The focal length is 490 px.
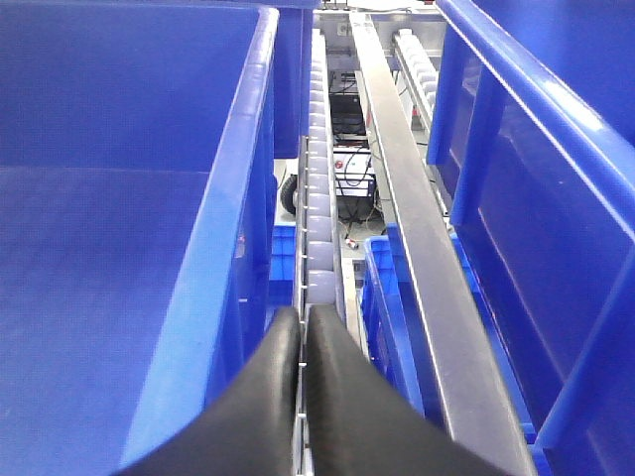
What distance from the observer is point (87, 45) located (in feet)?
1.31

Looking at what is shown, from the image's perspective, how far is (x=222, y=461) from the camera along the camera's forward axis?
0.194 ft

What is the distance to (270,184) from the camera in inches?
14.77

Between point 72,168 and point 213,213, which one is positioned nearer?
point 213,213

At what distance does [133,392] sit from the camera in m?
0.31

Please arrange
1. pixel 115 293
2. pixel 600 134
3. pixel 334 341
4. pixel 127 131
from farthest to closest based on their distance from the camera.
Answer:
pixel 127 131, pixel 115 293, pixel 600 134, pixel 334 341

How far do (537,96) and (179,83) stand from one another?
0.941 ft

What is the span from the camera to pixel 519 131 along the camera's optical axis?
29.5cm

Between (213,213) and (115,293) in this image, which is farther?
(115,293)

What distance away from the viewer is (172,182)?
454mm

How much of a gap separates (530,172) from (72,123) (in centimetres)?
37.7

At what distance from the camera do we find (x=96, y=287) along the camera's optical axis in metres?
0.35

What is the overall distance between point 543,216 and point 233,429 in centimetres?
24.6

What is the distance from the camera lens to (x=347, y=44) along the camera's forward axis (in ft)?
2.88

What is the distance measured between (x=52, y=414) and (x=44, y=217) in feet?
0.64

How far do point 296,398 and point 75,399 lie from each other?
9.14 inches

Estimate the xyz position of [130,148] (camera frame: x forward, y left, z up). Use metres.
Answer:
(0.454, 0.162, 0.063)

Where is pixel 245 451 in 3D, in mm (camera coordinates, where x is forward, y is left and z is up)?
(62, 7, -29)

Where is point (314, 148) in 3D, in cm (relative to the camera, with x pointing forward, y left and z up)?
(57.8, -1.0, 8.1)

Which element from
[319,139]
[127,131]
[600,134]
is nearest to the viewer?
[600,134]

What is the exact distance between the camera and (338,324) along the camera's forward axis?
0.10m

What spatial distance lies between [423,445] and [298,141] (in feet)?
1.56

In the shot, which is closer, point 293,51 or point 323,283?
point 323,283
